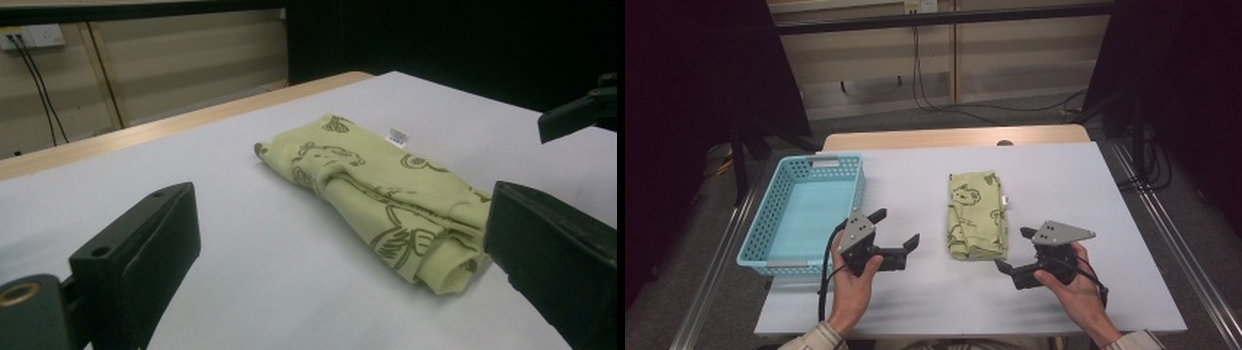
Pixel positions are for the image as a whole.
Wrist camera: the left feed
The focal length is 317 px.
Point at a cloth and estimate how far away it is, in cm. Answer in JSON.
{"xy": [378, 194], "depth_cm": 24.3}
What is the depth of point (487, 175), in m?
0.337
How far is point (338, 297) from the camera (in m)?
0.210
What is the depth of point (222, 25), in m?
1.474
